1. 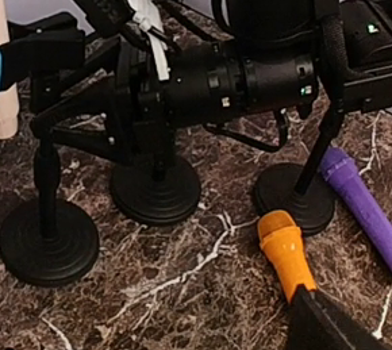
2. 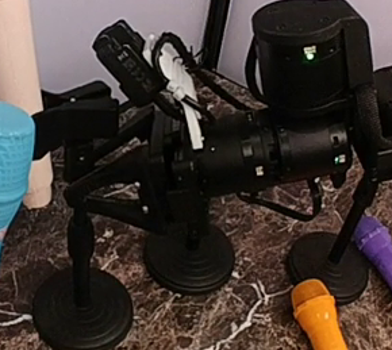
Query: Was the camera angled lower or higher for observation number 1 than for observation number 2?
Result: lower
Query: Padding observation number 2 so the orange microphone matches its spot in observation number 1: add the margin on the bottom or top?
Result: bottom
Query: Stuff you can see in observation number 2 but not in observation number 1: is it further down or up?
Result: up
